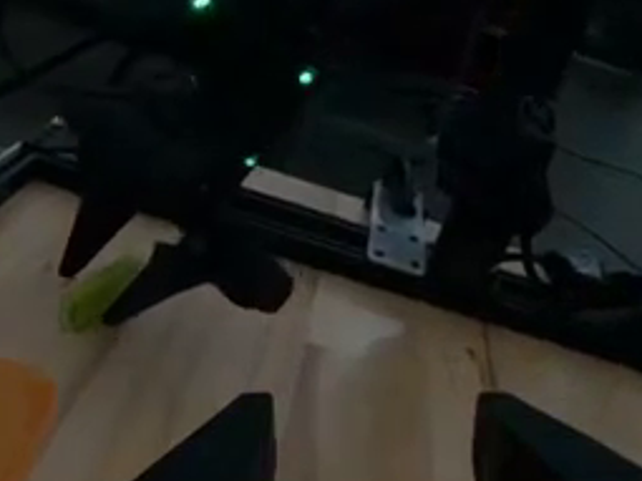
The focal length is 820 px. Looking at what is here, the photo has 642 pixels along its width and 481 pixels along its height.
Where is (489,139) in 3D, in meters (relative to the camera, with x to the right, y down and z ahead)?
(0.127, -0.076, 0.627)

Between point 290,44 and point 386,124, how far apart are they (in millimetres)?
2675

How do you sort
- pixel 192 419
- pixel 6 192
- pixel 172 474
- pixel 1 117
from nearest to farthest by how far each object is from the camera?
pixel 172 474 → pixel 192 419 → pixel 6 192 → pixel 1 117

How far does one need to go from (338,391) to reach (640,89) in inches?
222.12

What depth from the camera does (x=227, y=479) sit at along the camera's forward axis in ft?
0.252

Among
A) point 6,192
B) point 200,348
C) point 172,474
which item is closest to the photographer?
point 172,474

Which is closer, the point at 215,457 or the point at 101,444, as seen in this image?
the point at 215,457

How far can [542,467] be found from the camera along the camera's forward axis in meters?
0.081

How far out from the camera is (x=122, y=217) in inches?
20.40

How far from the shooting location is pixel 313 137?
2994 mm

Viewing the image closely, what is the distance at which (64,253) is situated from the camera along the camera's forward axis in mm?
530

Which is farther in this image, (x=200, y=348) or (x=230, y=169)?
(x=200, y=348)

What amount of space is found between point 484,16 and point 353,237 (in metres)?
2.388

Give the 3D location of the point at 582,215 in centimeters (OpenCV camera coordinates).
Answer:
(116.8, -10.8, 367.9)

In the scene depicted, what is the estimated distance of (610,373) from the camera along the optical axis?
66.2 centimetres

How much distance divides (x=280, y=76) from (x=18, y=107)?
284.5 centimetres

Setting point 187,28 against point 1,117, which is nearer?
point 187,28

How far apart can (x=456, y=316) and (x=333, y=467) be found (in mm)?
247

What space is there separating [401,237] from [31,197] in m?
0.311

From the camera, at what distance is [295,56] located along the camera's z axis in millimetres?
464

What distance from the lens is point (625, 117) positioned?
17.456ft

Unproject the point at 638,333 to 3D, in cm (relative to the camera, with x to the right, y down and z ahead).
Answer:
(26.4, 7.8, 68.0)

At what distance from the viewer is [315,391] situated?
0.518 m
